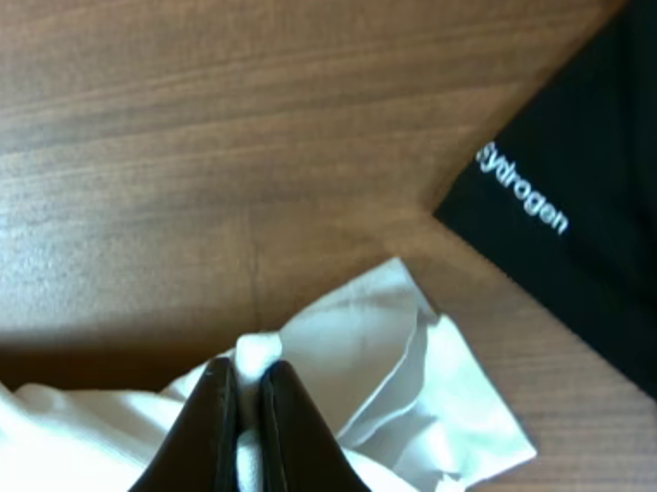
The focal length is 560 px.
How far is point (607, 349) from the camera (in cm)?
22.9
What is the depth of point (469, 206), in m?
0.24
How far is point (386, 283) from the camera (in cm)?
24.8
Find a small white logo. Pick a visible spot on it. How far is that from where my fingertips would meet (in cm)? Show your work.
Where the fingertips would meet: pixel (258, 385), depth ≈ 9.5 cm
Small white logo: pixel (497, 164), depth ≈ 23.6 cm
Ahead = object depth - fingertip depth = 23.6 - 9.5 = 14.1 cm
Right of the fingertips ≈ 10.1 cm
Down from the fingertips ≈ -4.1 cm
Straight-line distance = √(ahead² + right² + down²) = √(14.1² + 10.1² + (-4.1)²) = 17.8 cm
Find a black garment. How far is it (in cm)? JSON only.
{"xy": [638, 209], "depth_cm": 22.6}
